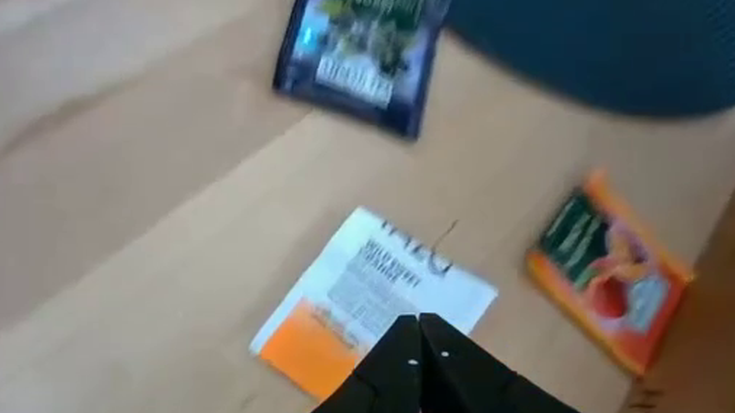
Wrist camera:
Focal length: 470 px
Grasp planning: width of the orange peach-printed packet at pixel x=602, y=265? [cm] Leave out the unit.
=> 7.3
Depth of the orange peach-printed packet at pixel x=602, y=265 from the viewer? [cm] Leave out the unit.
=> 21.3
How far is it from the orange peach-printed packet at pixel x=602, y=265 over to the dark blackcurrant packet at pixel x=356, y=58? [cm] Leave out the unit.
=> 14.2
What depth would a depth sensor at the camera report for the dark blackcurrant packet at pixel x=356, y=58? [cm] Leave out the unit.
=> 19.5
